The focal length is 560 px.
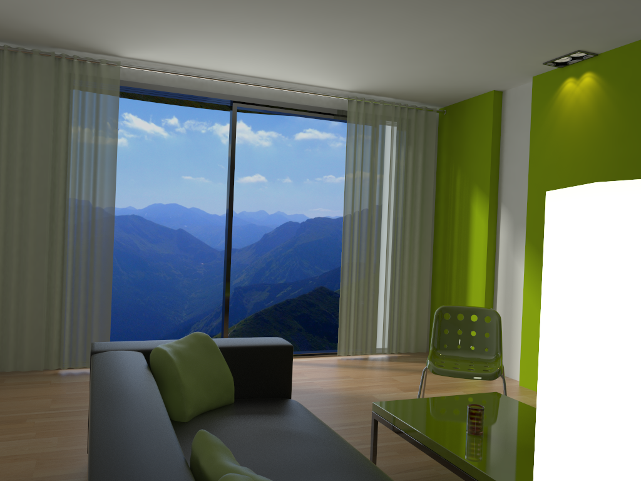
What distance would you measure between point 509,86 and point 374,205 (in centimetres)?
168

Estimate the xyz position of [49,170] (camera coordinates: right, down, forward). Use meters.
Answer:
(-2.18, -0.56, 4.47)

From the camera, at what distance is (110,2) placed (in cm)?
353

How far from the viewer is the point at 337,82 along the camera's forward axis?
515 cm

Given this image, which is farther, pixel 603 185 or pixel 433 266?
pixel 433 266

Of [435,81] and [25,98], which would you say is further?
[435,81]

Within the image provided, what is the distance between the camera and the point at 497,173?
17.1 feet

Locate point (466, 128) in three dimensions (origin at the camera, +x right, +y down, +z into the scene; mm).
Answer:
(1458, -1126, 5562)

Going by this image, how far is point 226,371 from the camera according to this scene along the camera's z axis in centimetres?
268

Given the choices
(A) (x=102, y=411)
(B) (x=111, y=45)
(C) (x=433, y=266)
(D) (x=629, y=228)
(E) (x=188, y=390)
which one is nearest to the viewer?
(D) (x=629, y=228)

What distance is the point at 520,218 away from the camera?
495 cm

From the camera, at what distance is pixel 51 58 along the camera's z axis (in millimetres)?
4461

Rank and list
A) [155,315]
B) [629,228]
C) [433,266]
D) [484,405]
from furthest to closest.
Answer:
[155,315], [433,266], [484,405], [629,228]

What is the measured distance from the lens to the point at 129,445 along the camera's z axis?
1.48 metres

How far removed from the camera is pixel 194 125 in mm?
11144

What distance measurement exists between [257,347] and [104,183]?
2.52 metres

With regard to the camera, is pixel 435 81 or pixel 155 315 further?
pixel 155 315

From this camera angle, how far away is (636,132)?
12.5 feet

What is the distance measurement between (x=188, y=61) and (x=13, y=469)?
332 centimetres

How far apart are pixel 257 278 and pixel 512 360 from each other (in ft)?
23.7

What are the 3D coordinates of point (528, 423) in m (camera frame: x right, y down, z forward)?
(1.00, 0.88, 2.67)

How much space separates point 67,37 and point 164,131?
6.83 metres

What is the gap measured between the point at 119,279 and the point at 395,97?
7154mm
